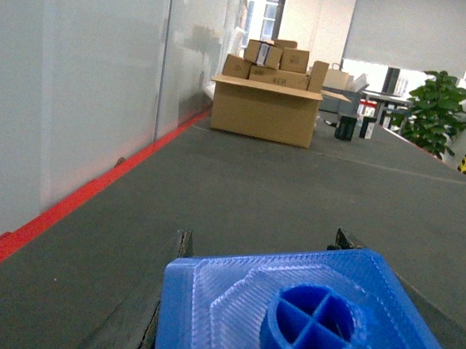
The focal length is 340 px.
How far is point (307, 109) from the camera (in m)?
1.463
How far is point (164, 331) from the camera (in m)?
0.061
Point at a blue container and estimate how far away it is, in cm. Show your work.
Position in the image: (336, 299)
Opposite edges: (161, 299), (409, 299)
Apparent size = 409 - 161 = 248 px
Real size ≈ 4.8 cm
Distance from the camera = focal length × real size / apparent size = 340 × 4.8 / 248 = 6.6 cm
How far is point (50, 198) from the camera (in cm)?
67.0
